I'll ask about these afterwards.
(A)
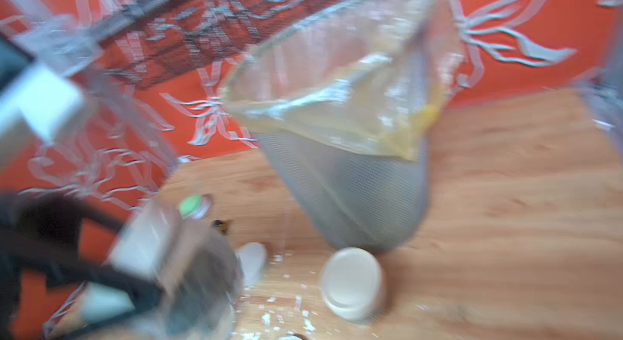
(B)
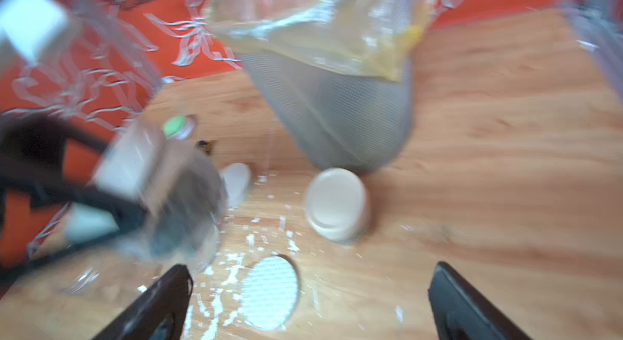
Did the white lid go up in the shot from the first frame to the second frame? yes
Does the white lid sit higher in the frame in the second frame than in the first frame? yes
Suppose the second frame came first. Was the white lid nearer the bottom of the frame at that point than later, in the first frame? no
